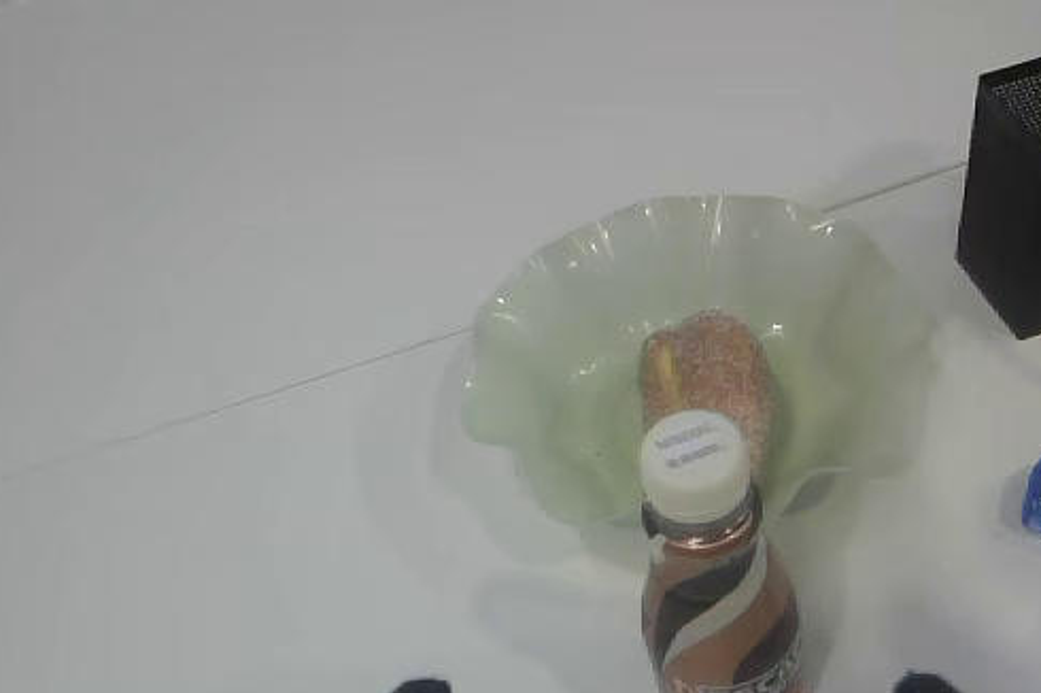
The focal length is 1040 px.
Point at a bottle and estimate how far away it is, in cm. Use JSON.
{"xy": [721, 606], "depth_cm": 33.4}
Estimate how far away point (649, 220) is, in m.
0.550
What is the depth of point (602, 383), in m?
0.541
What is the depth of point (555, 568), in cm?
48.0
